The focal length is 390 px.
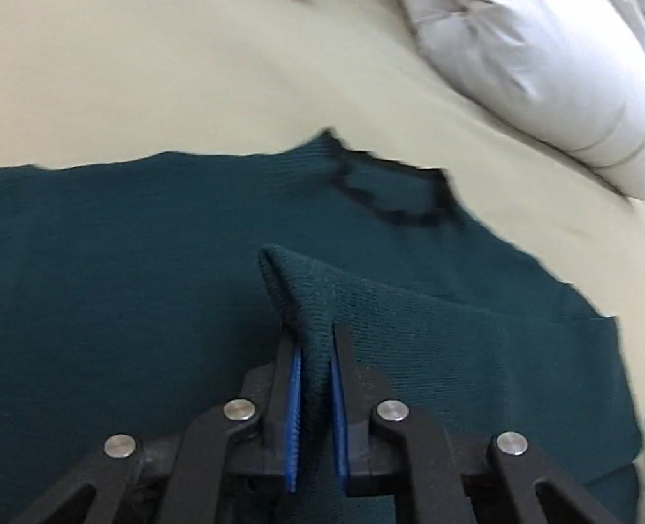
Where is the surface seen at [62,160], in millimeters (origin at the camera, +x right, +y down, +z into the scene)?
(-117, -44, 144)

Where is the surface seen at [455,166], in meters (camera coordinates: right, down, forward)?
(0.111, -0.078, 0.306)

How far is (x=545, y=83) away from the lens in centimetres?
35.4

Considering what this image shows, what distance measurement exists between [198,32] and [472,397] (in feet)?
0.970

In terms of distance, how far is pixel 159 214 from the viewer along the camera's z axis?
15.4 centimetres

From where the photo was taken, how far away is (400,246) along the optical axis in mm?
219

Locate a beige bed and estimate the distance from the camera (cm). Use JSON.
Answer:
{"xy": [119, 46], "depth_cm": 19.5}

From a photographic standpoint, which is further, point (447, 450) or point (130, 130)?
point (130, 130)

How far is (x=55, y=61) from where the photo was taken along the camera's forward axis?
165 mm

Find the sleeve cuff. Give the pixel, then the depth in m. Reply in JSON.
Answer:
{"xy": [304, 295], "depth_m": 0.124}

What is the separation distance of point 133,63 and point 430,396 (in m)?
0.245

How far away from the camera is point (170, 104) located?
0.193 m

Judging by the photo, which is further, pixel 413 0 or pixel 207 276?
pixel 413 0

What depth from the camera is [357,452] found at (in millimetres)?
73

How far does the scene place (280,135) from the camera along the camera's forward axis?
22.2 centimetres

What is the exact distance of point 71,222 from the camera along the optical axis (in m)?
0.131

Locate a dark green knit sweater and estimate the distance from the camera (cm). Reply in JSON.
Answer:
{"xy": [55, 276], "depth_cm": 11.8}

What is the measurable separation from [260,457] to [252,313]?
0.085 meters

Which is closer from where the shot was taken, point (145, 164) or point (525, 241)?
point (145, 164)

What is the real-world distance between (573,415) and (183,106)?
12.77 inches
